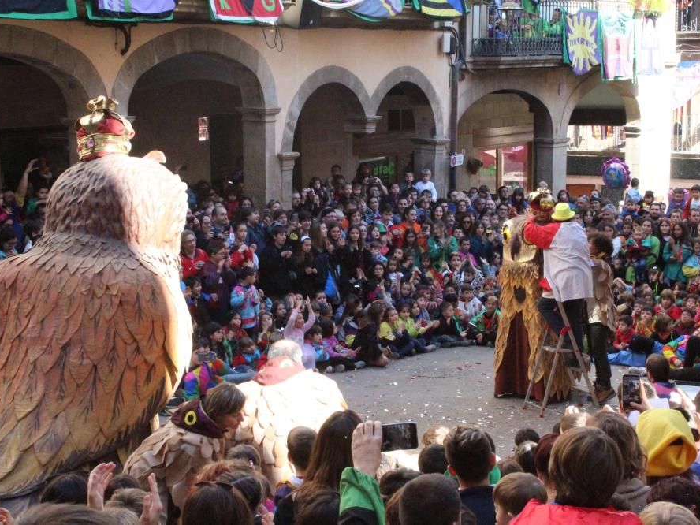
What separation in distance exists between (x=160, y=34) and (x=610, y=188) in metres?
13.8

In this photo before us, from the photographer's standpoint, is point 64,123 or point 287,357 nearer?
point 287,357

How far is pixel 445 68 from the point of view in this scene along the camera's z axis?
68.1 ft

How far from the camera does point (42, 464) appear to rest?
501 cm

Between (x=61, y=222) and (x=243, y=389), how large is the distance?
1.34 metres

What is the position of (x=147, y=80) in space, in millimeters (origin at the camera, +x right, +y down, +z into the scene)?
(-3117, -2801, 17897)

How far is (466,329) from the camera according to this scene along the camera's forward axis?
13366mm

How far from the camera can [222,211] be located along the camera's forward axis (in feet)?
43.9

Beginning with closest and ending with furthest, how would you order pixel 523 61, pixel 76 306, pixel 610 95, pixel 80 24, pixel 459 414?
pixel 76 306
pixel 459 414
pixel 80 24
pixel 523 61
pixel 610 95

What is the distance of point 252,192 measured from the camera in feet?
56.3

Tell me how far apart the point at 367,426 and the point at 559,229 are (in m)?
5.47

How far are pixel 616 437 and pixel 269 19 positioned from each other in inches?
464

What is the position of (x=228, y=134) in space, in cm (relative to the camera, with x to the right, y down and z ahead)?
(-216, -227, 2055)

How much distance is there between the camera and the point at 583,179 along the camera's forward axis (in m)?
32.7

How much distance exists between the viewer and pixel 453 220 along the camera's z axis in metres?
16.0

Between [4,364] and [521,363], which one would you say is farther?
[521,363]

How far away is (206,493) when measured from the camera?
12.1 feet

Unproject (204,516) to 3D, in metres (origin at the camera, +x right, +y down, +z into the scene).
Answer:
(-0.46, 0.80, 3.67)

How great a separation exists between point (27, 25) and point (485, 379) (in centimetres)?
679

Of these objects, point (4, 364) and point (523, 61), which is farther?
point (523, 61)

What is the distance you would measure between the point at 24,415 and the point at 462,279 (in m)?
10.1

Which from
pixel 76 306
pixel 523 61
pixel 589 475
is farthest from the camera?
pixel 523 61

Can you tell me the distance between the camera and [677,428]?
4971mm
